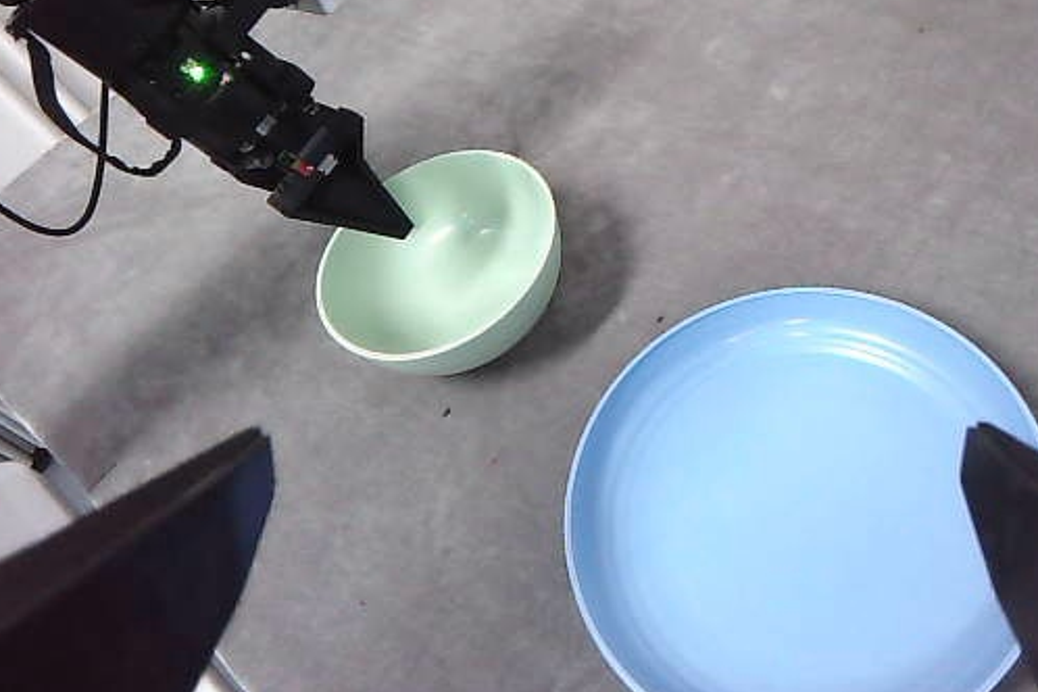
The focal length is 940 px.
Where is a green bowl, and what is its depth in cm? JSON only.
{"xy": [440, 301], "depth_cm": 53.7}
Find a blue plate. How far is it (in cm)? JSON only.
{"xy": [778, 567], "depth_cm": 38.9}
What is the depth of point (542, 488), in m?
0.448
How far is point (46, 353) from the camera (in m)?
0.612
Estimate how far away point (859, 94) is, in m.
0.544
